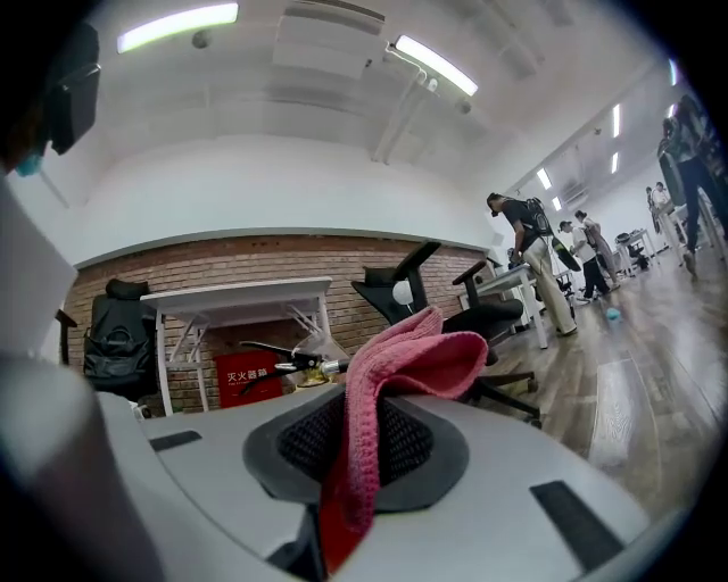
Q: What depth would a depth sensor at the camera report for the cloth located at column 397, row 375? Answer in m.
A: 0.09
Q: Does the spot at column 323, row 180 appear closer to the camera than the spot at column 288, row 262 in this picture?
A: no
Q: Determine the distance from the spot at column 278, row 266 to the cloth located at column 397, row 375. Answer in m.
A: 1.35
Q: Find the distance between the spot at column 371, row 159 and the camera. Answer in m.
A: 2.02
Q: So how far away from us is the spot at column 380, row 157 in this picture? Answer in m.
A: 2.00
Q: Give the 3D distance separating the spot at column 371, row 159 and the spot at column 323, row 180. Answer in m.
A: 0.98
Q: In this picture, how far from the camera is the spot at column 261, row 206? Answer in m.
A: 1.23
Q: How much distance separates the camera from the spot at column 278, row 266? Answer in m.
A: 1.23
